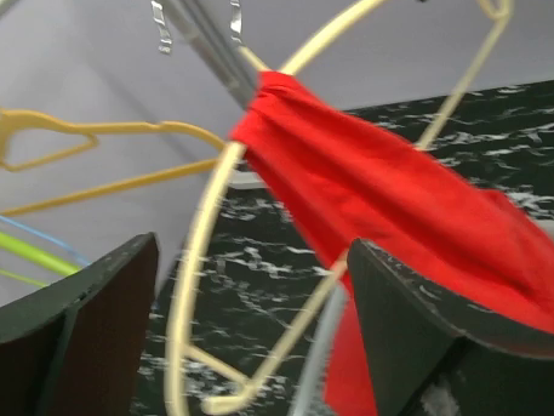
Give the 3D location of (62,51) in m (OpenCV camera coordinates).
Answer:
(-0.357, -0.260, 0.758)

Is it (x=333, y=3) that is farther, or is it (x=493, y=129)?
(x=333, y=3)

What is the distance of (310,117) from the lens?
0.898 ft

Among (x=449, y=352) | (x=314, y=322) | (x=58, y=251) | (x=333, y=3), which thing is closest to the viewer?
(x=449, y=352)

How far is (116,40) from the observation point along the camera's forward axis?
84.1cm

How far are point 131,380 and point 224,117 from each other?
990mm

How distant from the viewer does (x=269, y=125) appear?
0.271 m

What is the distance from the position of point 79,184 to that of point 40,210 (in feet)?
0.261

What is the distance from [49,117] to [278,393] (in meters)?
0.528

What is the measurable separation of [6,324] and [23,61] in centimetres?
76.4

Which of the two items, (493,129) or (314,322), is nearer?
(314,322)

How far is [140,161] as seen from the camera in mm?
888

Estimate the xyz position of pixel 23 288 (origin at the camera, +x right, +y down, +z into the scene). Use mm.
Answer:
(-391, 123, 716)

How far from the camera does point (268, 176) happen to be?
283mm

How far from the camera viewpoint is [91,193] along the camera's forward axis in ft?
2.628

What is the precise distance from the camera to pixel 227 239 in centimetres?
91.6

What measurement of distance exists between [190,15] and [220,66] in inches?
13.42

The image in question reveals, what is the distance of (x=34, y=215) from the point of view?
0.727 metres

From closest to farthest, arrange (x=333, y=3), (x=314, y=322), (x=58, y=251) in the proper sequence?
(x=314, y=322), (x=58, y=251), (x=333, y=3)

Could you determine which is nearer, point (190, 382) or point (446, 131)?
point (190, 382)

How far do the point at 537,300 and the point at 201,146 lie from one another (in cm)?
81.1

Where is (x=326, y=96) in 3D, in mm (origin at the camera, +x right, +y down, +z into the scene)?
(107, -243, 1023)

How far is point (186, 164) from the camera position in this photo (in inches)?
38.60
